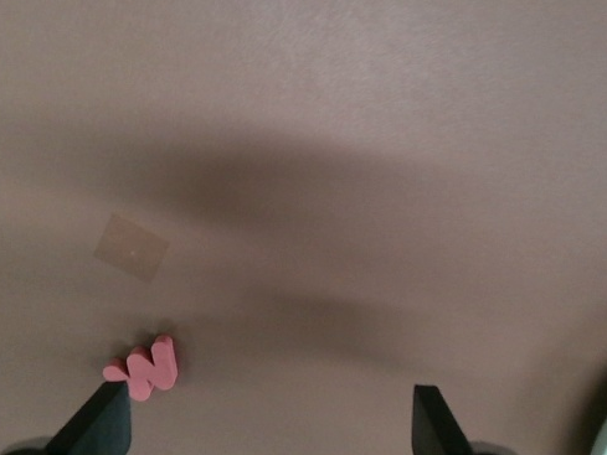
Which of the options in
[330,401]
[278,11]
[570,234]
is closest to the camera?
[278,11]

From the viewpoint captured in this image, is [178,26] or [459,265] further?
[459,265]

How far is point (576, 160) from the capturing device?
216 millimetres

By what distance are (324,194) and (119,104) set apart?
100mm

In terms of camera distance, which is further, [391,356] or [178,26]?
[391,356]

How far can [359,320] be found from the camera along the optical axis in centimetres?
23.6

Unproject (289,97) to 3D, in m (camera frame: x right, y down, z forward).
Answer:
(-0.006, -0.058, 0.211)

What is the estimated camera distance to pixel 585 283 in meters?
0.230

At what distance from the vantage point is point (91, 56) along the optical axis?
20.8 centimetres

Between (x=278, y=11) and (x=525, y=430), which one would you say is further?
(x=525, y=430)

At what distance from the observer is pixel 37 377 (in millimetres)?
245

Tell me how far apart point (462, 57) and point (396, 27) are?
0.104ft

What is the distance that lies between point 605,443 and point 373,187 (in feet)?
0.547

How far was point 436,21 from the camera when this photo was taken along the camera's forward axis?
20.3 cm

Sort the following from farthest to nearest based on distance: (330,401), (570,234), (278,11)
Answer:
(330,401), (570,234), (278,11)

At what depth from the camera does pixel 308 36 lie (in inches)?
8.08

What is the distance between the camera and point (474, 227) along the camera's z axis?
224 millimetres

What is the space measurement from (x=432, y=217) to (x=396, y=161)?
1.24 inches

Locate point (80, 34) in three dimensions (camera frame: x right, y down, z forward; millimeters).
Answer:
(-97, -84, 206)

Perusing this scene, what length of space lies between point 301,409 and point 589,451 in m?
0.153

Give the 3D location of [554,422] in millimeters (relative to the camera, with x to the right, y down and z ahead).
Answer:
(130, 101, 246)

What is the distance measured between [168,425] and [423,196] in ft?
0.573

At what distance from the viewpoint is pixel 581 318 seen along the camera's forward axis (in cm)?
23.3
